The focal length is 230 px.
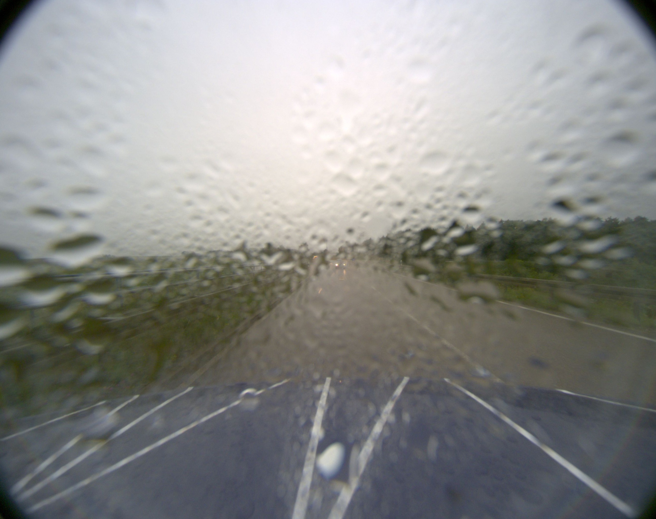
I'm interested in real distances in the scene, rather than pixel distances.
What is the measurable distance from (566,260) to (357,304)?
91435 millimetres

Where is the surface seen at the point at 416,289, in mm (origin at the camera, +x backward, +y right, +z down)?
(-12155, 4605, 1436)

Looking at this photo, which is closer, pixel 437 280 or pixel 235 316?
pixel 235 316

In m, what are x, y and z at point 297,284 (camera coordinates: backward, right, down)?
(-14.71, -2.01, 1.41)

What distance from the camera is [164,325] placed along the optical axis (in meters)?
3.89

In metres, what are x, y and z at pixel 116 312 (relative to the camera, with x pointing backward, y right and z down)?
(-7.00, -6.46, 1.53)

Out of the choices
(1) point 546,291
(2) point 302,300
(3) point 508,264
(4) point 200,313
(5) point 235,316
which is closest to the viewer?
(4) point 200,313

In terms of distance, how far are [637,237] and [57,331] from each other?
413 ft

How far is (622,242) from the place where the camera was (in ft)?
248

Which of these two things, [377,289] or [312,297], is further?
[377,289]

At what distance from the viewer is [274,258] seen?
7855cm

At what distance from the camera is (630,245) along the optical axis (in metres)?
74.6

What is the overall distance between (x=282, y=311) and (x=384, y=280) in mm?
11071

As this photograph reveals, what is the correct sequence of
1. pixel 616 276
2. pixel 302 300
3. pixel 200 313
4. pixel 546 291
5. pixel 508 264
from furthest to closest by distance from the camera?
pixel 508 264, pixel 616 276, pixel 302 300, pixel 546 291, pixel 200 313

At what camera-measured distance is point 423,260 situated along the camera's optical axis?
31.5 meters

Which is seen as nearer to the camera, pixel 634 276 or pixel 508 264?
pixel 634 276

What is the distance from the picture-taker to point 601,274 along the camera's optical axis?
220 ft

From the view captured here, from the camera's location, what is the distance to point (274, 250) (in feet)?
261

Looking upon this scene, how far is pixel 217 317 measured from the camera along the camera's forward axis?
6289mm

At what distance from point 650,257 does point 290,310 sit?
125219 millimetres

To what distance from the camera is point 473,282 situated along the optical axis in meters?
11.0

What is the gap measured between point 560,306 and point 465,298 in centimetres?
277

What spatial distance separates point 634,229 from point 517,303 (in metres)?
117
